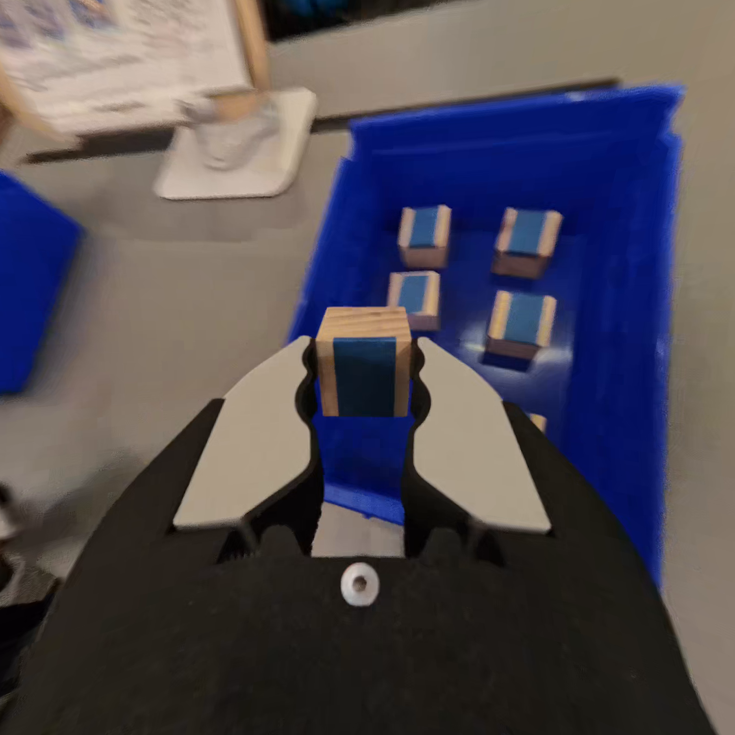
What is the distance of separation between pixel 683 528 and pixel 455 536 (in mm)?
263

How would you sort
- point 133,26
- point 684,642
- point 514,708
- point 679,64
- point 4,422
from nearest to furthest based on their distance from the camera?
1. point 514,708
2. point 684,642
3. point 133,26
4. point 679,64
5. point 4,422

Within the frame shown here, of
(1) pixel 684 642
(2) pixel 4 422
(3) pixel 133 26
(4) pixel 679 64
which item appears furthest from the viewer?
(2) pixel 4 422

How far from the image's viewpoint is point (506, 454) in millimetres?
76

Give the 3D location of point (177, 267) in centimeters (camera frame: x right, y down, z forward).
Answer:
(-25.0, -13.2, 41.6)

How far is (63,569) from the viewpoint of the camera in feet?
1.140

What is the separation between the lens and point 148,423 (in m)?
0.364

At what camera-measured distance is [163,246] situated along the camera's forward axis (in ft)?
1.421

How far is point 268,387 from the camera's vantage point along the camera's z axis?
9.7cm

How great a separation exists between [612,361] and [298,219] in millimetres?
344

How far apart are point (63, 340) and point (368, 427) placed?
1.526ft

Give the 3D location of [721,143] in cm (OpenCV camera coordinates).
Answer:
(29.6, -18.8, 26.7)

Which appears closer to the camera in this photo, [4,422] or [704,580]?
[704,580]

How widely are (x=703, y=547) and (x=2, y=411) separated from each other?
0.768m

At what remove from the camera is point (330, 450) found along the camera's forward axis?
28.3cm

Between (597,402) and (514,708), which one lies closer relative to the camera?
(514,708)

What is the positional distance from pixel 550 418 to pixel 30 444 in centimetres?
60.6

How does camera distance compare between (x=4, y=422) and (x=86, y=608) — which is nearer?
(x=86, y=608)

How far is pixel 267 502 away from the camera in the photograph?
0.212 ft

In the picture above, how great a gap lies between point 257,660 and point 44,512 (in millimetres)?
514

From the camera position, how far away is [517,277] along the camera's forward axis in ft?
0.939

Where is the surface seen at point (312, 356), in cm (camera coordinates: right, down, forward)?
(-2.1, -0.4, 12.1)

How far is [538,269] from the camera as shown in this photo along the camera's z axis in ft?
0.873
